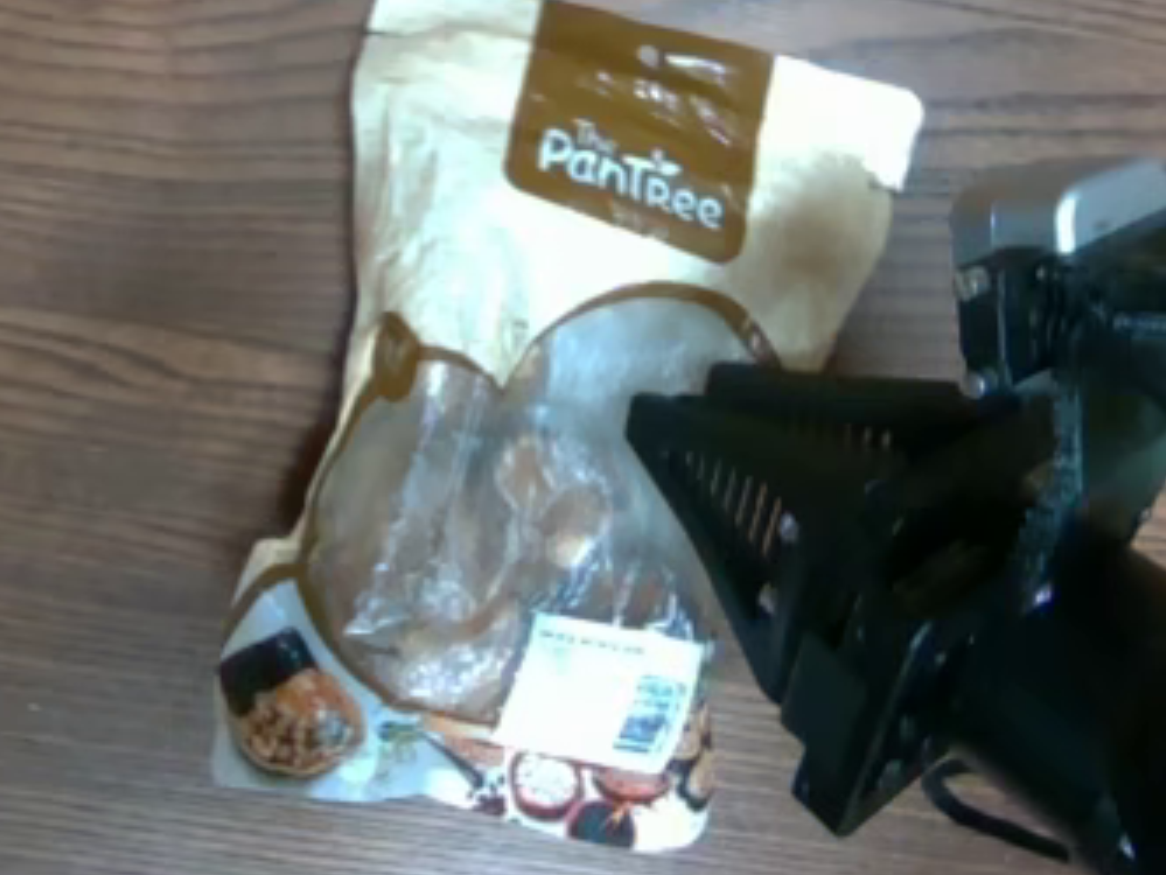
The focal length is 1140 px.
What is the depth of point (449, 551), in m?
0.303
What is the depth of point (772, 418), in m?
0.279
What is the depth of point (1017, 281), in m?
0.203
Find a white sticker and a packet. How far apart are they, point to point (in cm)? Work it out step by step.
White sticker: at (607, 677), depth ~ 30.0 cm
Packet: at (628, 176), depth ~ 31.6 cm
Offset across the image ~ 13.4 cm
Depth offset = 31.6 - 30.0 = 1.6 cm
Straight-line distance = sqrt(offset across the image**2 + depth offset**2) = sqrt(13.4**2 + 1.6**2) = 13.5 cm
